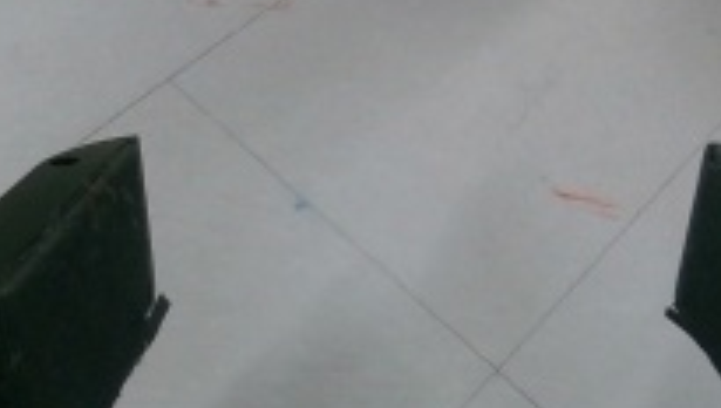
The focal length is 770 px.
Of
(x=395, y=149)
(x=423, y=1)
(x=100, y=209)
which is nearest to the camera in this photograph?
(x=100, y=209)

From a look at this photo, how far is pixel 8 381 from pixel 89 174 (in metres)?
0.030

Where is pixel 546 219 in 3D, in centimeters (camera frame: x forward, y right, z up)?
(15.5, 3.8, -0.3)

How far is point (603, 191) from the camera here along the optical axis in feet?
0.521

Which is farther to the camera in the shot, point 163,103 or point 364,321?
point 163,103

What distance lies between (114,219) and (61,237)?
0.57 inches

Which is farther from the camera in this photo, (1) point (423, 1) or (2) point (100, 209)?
(1) point (423, 1)

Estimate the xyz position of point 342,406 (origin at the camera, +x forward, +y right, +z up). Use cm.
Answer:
(13.3, -0.3, -3.6)

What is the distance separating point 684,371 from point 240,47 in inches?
4.49

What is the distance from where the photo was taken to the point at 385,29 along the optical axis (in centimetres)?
17.8

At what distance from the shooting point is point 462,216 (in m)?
0.154

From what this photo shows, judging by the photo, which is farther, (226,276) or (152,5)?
(152,5)

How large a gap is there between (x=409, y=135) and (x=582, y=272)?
0.046 metres

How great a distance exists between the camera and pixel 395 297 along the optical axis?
0.144 metres

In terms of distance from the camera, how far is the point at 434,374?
0.449 feet

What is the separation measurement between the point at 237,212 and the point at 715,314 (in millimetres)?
90

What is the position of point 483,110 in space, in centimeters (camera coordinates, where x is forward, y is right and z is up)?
(16.8, 2.7, 2.0)

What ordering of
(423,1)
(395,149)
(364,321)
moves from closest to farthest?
1. (364,321)
2. (395,149)
3. (423,1)

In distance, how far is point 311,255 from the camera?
0.486 feet

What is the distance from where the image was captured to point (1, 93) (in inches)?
6.47

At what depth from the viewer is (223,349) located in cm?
13.7

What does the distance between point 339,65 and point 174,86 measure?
0.036 meters

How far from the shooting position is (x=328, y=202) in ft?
0.506
